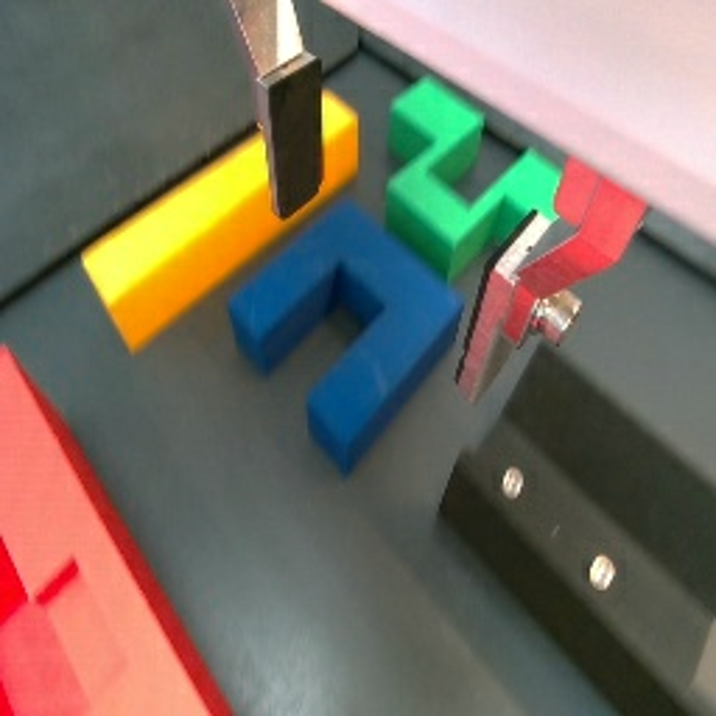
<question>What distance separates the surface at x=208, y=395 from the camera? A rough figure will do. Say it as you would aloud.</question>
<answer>Twenty-six centimetres.</answer>
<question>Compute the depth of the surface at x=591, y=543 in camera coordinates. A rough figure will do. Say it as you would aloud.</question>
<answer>Twenty-two centimetres.</answer>
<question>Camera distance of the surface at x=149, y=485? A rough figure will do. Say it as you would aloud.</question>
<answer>Twenty-four centimetres.</answer>
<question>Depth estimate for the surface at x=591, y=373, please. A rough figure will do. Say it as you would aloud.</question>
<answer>Twenty-seven centimetres.</answer>
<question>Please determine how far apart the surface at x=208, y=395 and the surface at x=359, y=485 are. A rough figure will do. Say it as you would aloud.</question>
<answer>Ten centimetres.</answer>
